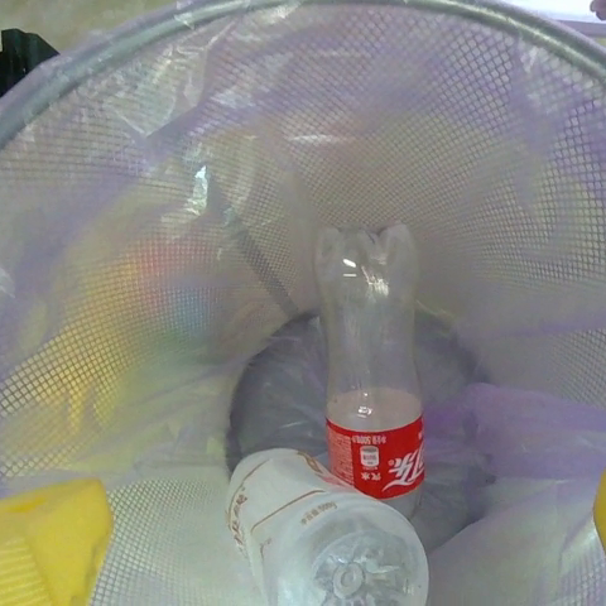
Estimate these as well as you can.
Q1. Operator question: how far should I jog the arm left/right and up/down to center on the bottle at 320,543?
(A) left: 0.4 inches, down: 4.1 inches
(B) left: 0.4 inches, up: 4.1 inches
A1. (A) left: 0.4 inches, down: 4.1 inches

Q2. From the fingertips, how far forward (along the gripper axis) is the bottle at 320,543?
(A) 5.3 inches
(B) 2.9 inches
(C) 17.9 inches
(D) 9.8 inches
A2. (B) 2.9 inches

